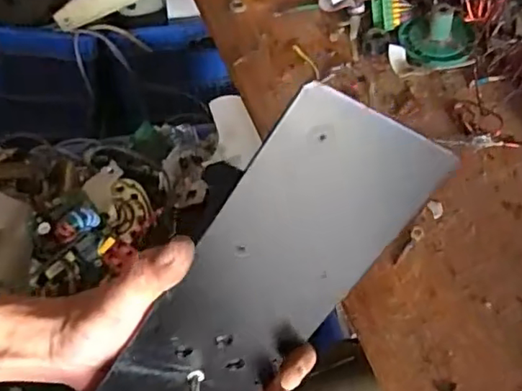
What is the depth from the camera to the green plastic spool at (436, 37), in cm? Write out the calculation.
Edge pixels: (397, 38), (475, 38)
Physical span parallel to the image plane ≈ 6.6 cm
Apparent span = 475 - 397 = 78 px
Focal length ≈ 570 px
Depth = focal length * physical span / apparent span = 570 * 6.6 / 78 = 48.2 cm
